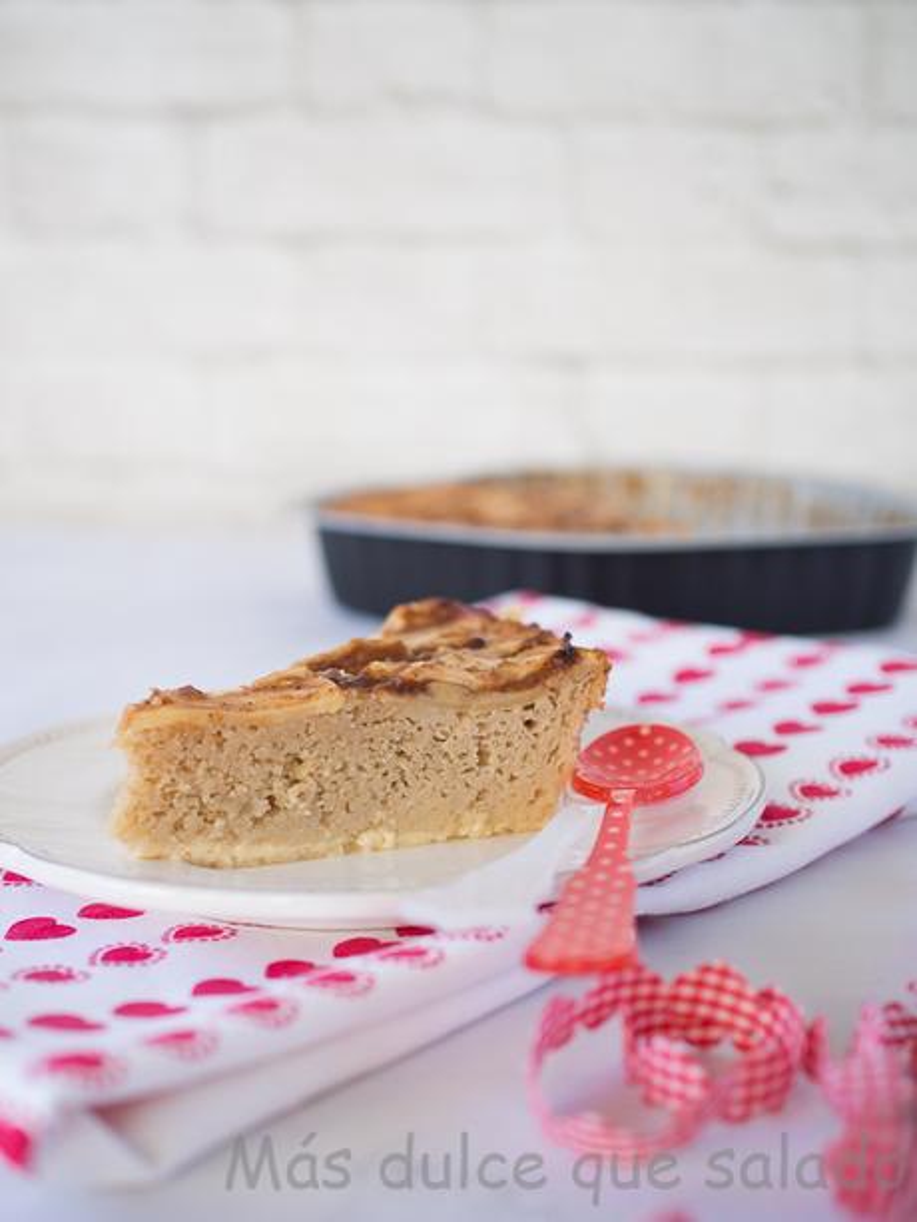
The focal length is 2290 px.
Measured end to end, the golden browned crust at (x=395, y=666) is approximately 11.4cm.
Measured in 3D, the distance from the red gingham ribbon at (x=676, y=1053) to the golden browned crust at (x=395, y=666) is 15.3cm.
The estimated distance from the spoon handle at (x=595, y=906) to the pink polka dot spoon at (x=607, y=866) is 2.3cm.
